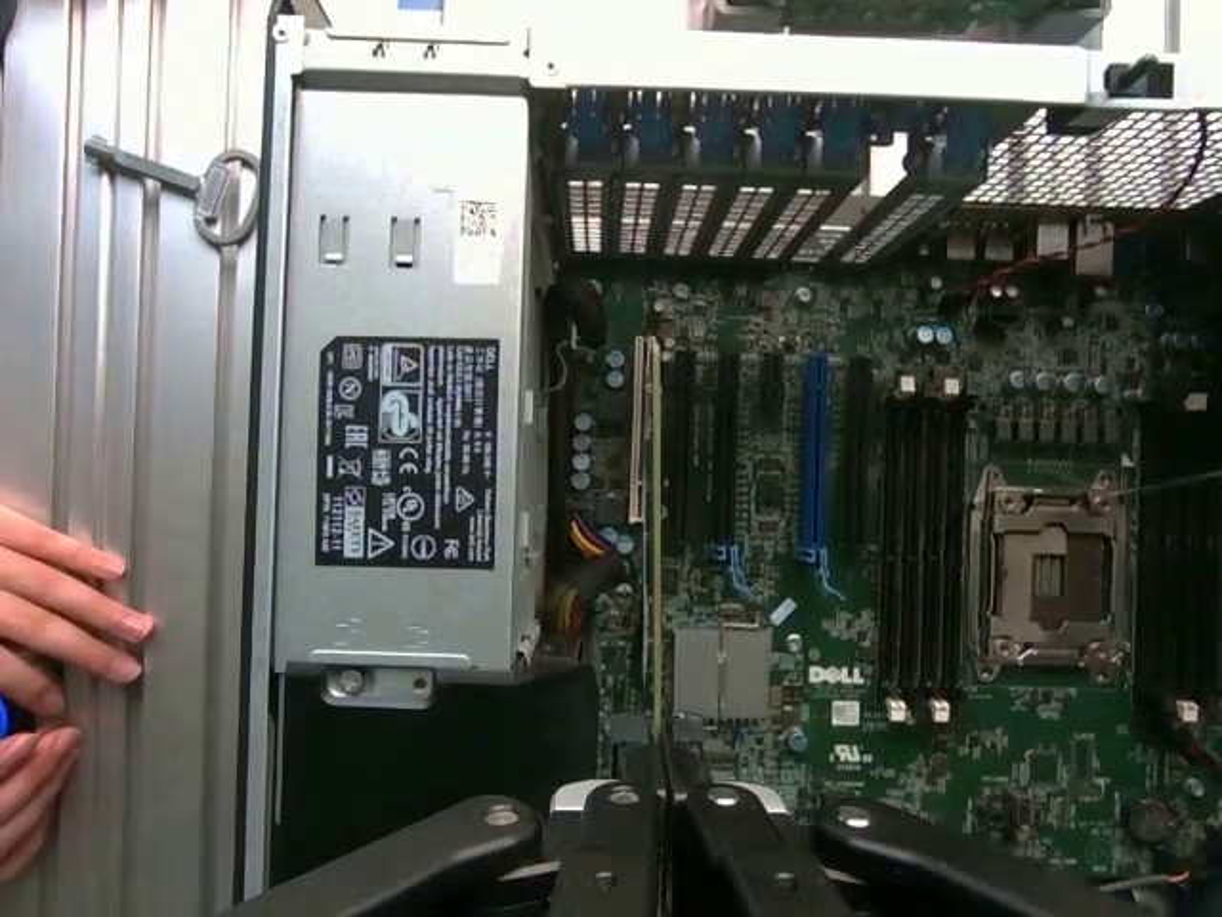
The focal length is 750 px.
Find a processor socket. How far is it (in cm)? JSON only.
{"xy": [1045, 545], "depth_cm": 35.5}
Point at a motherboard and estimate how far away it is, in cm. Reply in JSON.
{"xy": [902, 545], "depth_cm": 35.5}
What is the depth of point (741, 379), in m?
0.358
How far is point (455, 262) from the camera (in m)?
0.211
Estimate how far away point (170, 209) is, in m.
0.372
